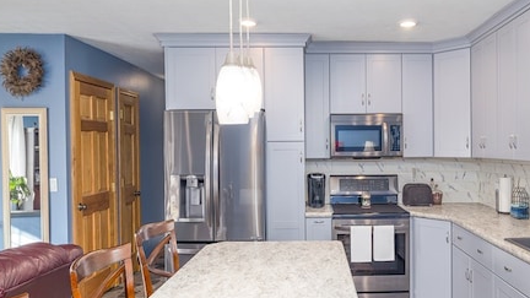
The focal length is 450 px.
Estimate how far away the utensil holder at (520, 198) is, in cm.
351.8
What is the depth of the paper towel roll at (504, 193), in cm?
373.4
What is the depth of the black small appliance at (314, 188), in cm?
427.0
